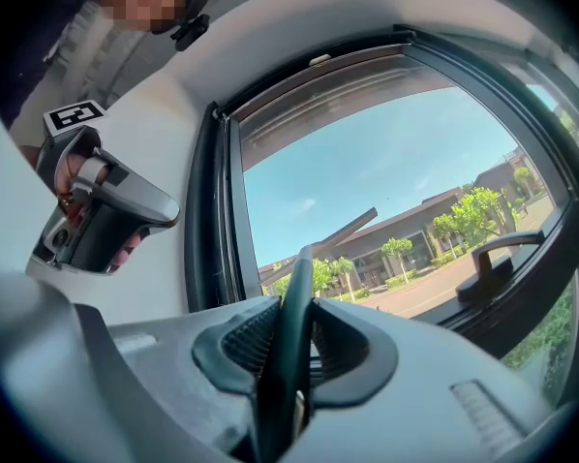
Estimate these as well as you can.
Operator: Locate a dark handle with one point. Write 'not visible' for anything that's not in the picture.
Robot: (293, 322)
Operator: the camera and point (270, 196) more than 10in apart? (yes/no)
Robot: Yes.
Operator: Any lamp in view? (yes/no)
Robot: No.
